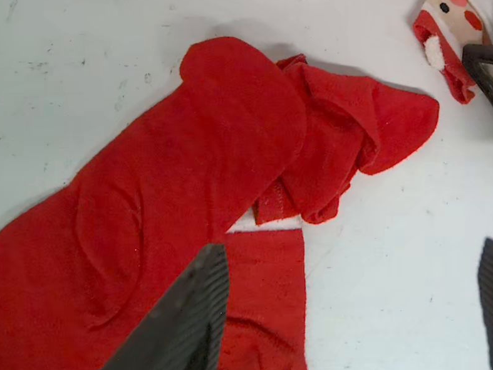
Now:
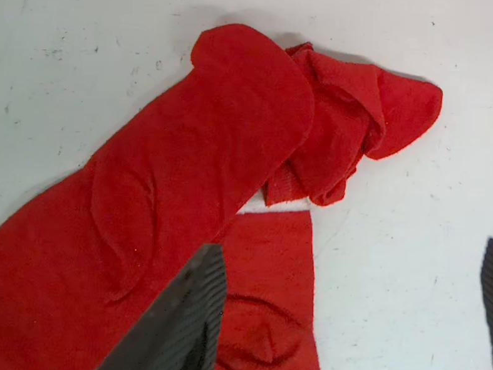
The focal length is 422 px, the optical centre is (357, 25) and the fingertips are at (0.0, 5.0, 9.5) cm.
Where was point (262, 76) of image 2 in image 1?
[252, 91]
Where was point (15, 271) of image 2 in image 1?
out of view
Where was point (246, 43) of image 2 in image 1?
[236, 57]
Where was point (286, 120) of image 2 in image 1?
[277, 135]
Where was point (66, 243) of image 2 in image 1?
[50, 264]
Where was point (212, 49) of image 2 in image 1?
[201, 63]
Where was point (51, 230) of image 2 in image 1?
[34, 251]
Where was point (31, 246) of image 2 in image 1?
[13, 267]
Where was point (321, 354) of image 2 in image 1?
out of view
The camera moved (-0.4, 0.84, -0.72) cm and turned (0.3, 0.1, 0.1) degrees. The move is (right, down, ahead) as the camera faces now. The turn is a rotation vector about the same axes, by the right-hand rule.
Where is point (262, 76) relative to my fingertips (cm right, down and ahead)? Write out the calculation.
Match in image 1: (252, 91)
Lens distortion: small
With the camera's turn undone = (252, 91) rotated by (-0.3, -0.1, -0.1) degrees = (251, 93)
Parallax in y = 93 - 76 = 17 px
Pixels from centre = 93 - 25 = 68 px
Depth = (focal length · move down - pixels from centre · move ahead) / parallax = (422 · 0.84 - 68 · (-0.72)) / 17 = (354.48 - (-48.96)) / 17 = 403.44 / 17 = 23.7 cm
Right of the camera ≈ -5.3 cm
Down from the camera ≈ 2.7 cm
Offset = (right, down, depth) - fingertips = (-5.3, 2.7, 23.7) - (0.0, 5.0, 9.5) = (-5.3, -2.3, 14.2) cm
Would the fingertips close on that exact spot? no
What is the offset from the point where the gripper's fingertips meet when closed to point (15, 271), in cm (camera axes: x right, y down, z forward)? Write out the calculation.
Match in image 1: out of view, so can't triangulate
Estimated depth ≈ 20.7 cm
Right of the camera ≈ -16.8 cm
Down from the camera ≈ 11.3 cm
Offset = (right, down, depth) - fingertips = (-16.8, 11.3, 20.7) - (0.0, 5.0, 9.5) = (-16.8, 6.3, 11.2) cm
Would the fingertips close on that exact spot? no
